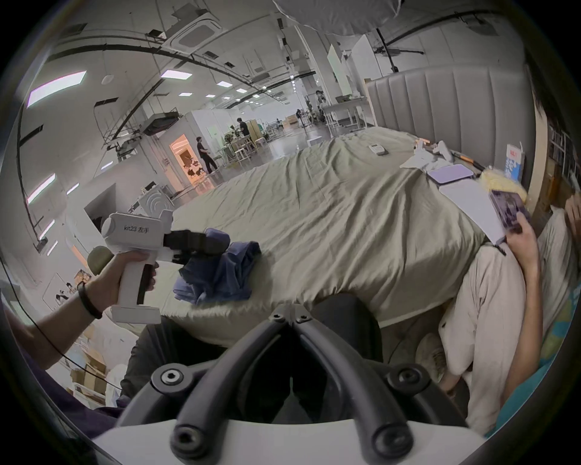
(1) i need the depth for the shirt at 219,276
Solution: 33.3cm
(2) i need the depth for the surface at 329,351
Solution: 6.2cm
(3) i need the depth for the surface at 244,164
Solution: 458.7cm
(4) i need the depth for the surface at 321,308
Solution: 24.7cm
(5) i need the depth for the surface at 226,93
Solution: 545.9cm
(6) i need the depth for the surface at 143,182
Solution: 540.0cm
